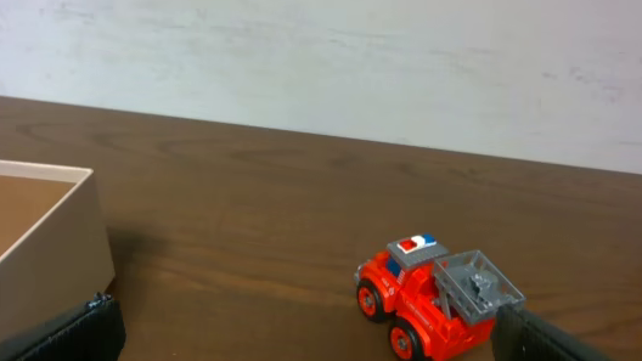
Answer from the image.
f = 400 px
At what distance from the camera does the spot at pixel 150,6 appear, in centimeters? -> ~53.3cm
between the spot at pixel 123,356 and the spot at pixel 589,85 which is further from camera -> The spot at pixel 589,85
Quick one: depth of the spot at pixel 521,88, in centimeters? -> ~55.5cm
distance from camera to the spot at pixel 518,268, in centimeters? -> ~39.1cm
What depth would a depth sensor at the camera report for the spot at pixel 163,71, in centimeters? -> ~57.5cm
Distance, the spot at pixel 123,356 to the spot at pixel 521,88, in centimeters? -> ~56.2cm
